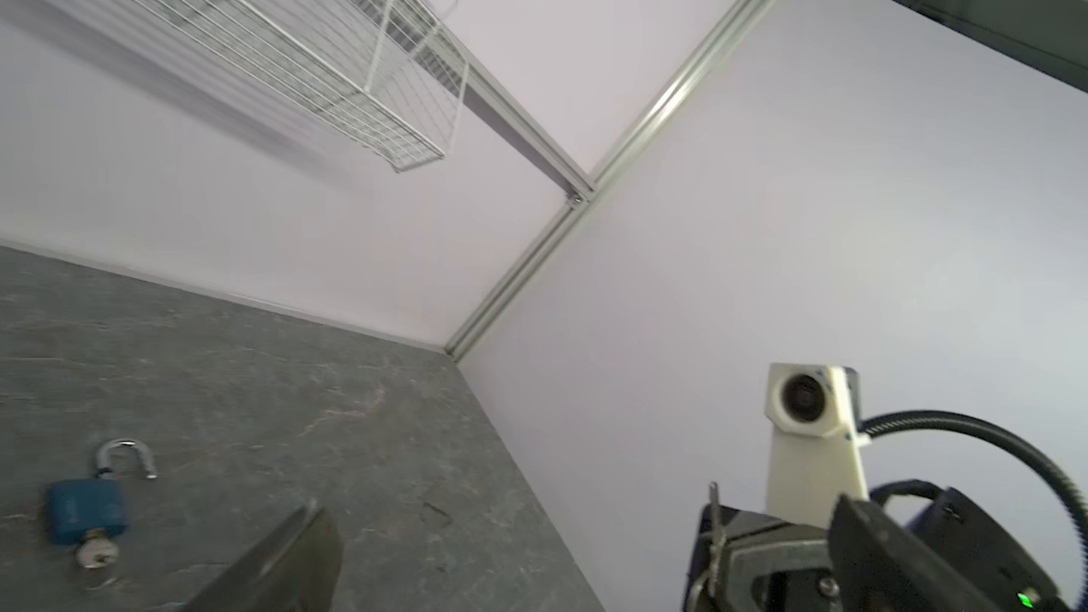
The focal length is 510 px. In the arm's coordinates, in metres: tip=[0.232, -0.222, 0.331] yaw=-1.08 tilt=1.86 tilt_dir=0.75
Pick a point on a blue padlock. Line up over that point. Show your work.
Blue padlock: at (83, 504)
Spot straight below the gripper: below the image
Gap right in the image ≈ -0.155 m
Gap up in the image ≈ 0.223 m
Image right, in the arm's axes = (cos(yaw), sin(yaw)) = (cos(-1.08), sin(-1.08)) = (0.471, -0.882)
Image up, in the arm's axes = (-sin(yaw), cos(yaw)) = (0.882, 0.471)
Move = gap right × image right + gap up × image up = -0.155 × (0.471, -0.882) + 0.223 × (0.882, 0.471) = (0.124, 0.242) m
Goal = tip + move = (0.232, -0.222) + (0.124, 0.242) = (0.356, 0.020) m
Distance to move = √(0.124² + 0.242²) = 0.272 m
Lined up before the move (within 0.02 m)? 0.272 ≥ 0.02, so no
